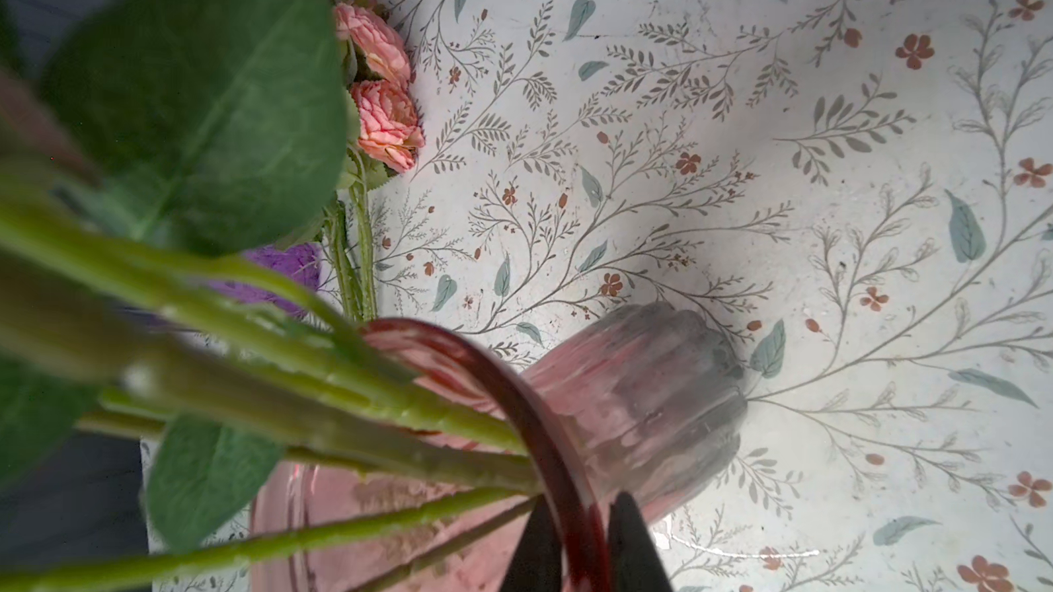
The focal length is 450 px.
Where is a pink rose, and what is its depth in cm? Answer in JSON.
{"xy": [392, 137], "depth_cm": 35.9}
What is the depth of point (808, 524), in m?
0.250
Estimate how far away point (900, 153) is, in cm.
23.7
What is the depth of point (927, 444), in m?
0.228
